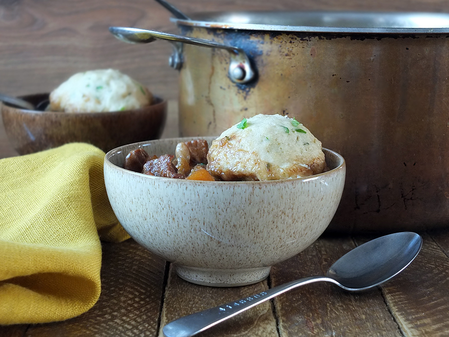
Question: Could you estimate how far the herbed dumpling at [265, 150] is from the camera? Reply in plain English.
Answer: Looking through the camera, the herbed dumpling at [265, 150] is about 18.2 inches away.

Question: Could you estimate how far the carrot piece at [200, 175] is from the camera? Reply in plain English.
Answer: Looking through the camera, the carrot piece at [200, 175] is about 18.1 inches away.

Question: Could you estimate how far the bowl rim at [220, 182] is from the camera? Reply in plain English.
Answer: Looking through the camera, the bowl rim at [220, 182] is about 16.9 inches away.

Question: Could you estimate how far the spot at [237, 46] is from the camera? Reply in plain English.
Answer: Looking through the camera, the spot at [237, 46] is about 21.4 inches away.

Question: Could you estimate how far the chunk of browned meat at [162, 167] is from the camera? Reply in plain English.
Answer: Looking through the camera, the chunk of browned meat at [162, 167] is about 19.0 inches away.

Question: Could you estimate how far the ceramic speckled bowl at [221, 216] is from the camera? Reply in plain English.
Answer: Looking through the camera, the ceramic speckled bowl at [221, 216] is about 17.1 inches away.

